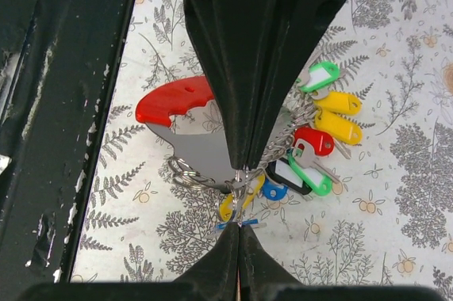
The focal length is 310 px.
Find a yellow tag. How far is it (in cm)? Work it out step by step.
Location: (346, 131)
Endpoints: (315, 116), (361, 139)
Size in the image = sqrt((361 - 315)^2 + (139 - 116)^2) = 51 px
Physical size: about 4.7 cm
Distance = focal length * physical size / size in the image = 310 * 4.7 / 51 = 28.6 cm
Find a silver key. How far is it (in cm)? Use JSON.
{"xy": [305, 158], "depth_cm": 26.2}
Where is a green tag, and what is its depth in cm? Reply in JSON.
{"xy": [325, 73], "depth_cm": 28.4}
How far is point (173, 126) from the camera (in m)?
0.248
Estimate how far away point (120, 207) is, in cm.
22.7
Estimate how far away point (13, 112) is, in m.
0.221
